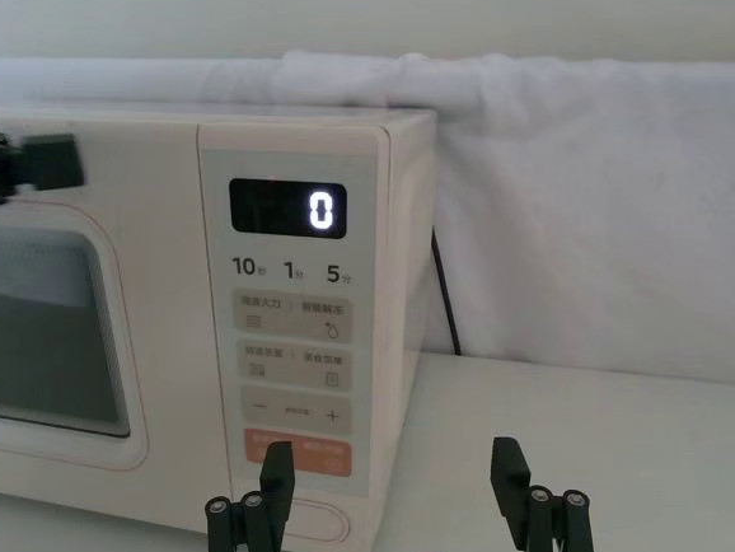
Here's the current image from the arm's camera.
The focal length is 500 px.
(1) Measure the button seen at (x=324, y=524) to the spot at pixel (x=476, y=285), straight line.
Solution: about 12.4 in
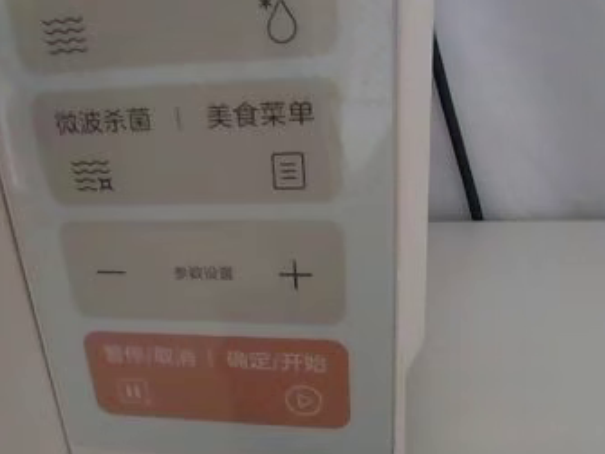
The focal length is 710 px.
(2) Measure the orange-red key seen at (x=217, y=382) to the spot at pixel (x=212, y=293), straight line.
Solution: about 0.9 in
